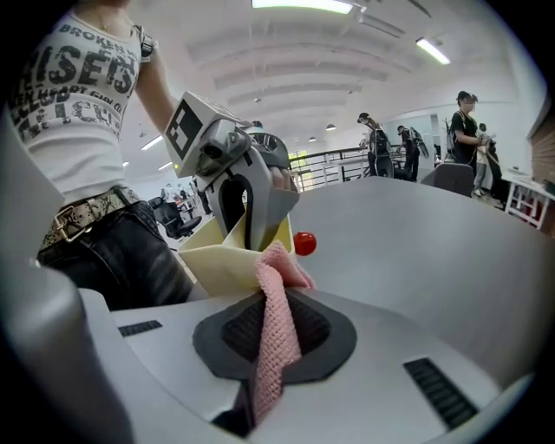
depth offset the spot at pixel [301, 214] relative to the spot at pixel [385, 218]:
15cm
estimated depth of the spot at pixel [355, 287]:
15cm
distance the spot at pixel [301, 214] to the spot at pixel [273, 246]:
32cm
the spot at pixel [343, 189] depth (from camera):
57cm
the spot at pixel [345, 195] distance to camera:
49cm
measured depth of the spot at pixel [360, 254]:
20cm
the spot at pixel [273, 246] depth (from camera):
11cm
d(the spot at pixel [343, 189], the spot at pixel [345, 195]):
10cm
